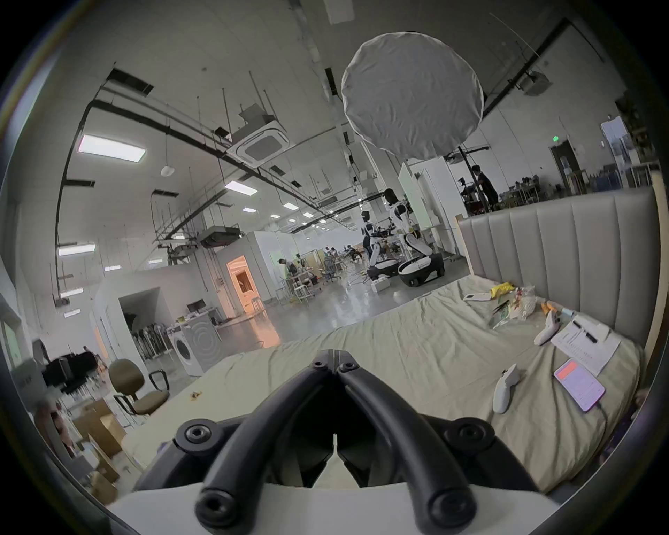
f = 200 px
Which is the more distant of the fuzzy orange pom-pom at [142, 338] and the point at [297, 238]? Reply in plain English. I can't answer that: there isn't a fuzzy orange pom-pom in the photo.
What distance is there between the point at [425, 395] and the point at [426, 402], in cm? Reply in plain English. My estimate is 2.6 cm.
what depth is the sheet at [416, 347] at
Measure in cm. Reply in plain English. Depth: 68.0 cm.
